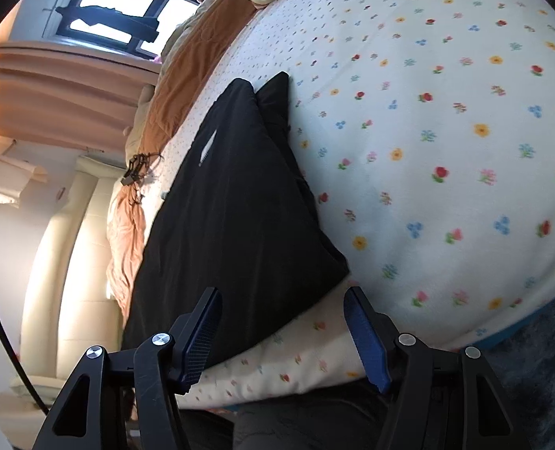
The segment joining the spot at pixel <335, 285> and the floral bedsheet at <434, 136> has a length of 89 mm.
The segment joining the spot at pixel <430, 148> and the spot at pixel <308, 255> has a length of 81 mm.
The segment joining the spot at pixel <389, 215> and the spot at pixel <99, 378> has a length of 135 mm.
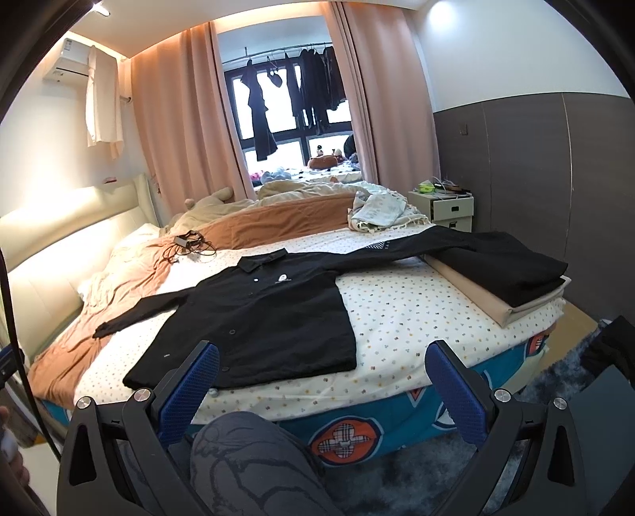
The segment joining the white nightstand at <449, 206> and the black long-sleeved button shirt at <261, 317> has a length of 1627 mm.
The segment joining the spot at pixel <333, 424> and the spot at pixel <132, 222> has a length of 1964 mm.
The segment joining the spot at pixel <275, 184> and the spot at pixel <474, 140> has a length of 1527 mm.
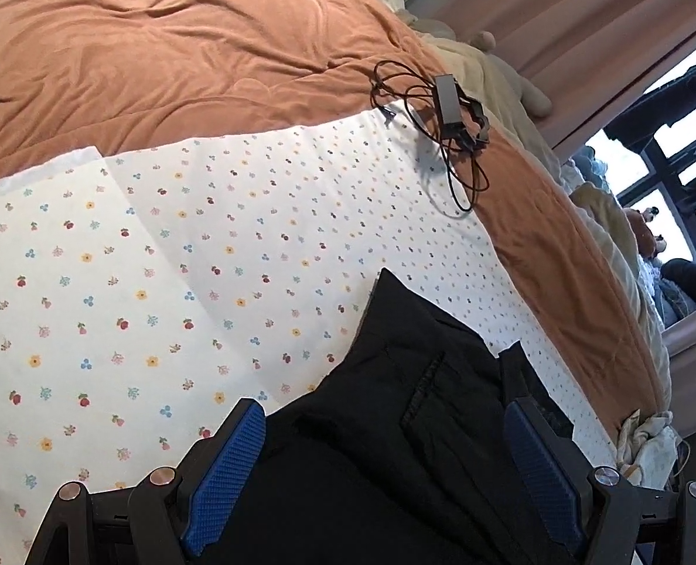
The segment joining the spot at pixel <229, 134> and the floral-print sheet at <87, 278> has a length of 237 mm.
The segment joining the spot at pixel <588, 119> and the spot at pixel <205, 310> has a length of 1432 mm.
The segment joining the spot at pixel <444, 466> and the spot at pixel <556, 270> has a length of 520 mm.
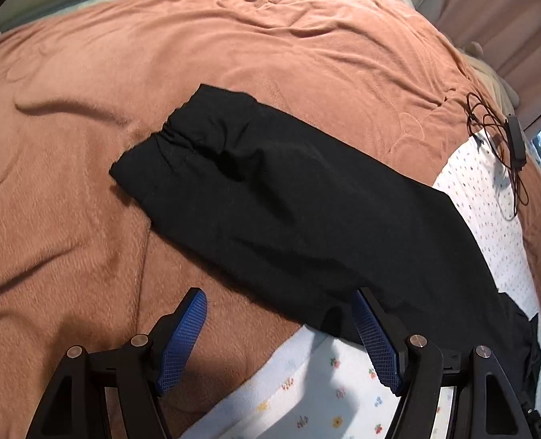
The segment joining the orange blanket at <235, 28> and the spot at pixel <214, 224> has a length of 279 mm.
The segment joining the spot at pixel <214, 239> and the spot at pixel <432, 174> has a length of 303 mm.
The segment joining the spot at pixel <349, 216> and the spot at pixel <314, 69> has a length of 222 mm.
